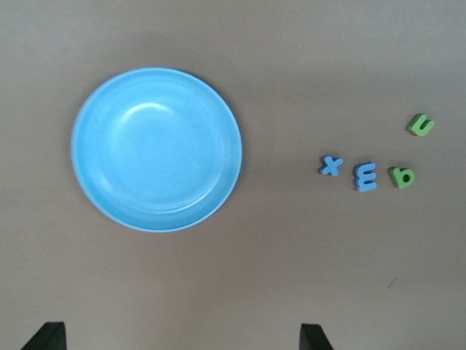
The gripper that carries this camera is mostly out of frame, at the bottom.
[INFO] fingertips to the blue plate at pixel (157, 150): left 5.2 cm; up 9.0 cm; forward 33.5 cm
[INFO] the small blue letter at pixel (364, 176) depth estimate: 51.8 cm
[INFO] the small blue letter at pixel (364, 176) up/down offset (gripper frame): up 5.7 cm
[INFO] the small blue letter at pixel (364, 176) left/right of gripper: right
